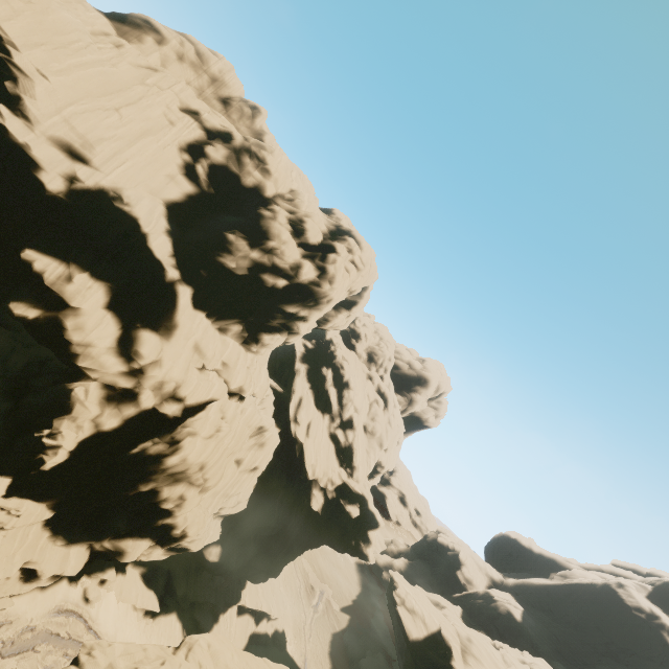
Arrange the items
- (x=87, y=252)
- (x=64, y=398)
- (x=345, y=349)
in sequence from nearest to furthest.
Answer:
1. (x=64, y=398)
2. (x=87, y=252)
3. (x=345, y=349)

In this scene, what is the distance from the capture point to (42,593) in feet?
73.8

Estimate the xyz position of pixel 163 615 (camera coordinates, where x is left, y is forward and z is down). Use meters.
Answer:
(16.25, 31.81, 26.69)

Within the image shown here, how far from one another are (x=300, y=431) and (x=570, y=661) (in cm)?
6071

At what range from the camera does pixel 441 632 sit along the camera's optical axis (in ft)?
133

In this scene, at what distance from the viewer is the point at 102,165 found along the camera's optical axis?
23.7 metres

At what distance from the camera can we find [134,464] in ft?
73.6

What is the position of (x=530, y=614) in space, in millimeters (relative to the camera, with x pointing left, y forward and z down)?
(-35541, 60656, 50705)

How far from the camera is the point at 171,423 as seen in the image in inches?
948

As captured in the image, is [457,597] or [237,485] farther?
[457,597]

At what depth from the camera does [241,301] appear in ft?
94.6

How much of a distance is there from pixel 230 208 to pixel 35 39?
15408mm

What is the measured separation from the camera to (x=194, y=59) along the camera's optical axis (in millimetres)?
32688

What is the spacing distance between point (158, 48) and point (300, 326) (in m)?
28.6

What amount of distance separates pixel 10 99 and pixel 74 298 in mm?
12242

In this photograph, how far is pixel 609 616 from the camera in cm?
5734

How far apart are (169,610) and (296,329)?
3003 centimetres

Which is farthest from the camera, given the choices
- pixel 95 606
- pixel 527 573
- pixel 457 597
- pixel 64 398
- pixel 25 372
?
pixel 527 573

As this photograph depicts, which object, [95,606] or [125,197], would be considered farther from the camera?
[95,606]

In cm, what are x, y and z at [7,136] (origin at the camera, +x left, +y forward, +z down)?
(1988, 2036, -1206)

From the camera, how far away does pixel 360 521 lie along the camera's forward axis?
138 ft

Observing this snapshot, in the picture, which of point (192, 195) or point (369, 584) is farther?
point (369, 584)

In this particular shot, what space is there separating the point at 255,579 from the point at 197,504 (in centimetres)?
2218
